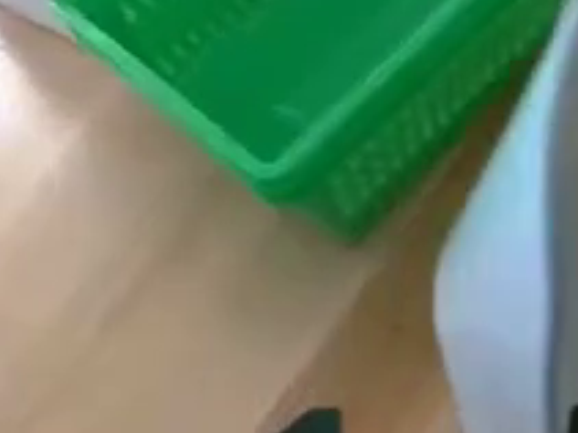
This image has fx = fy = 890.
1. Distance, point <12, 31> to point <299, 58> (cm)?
About 14.0 cm.
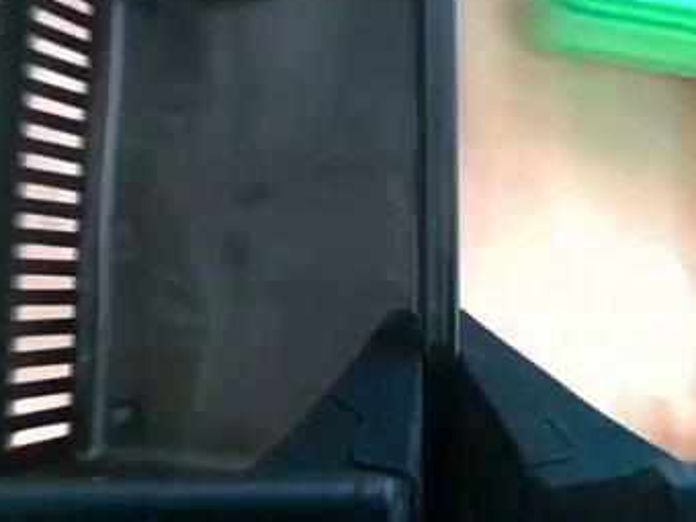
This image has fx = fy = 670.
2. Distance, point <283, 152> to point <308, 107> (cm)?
About 1.3 cm.
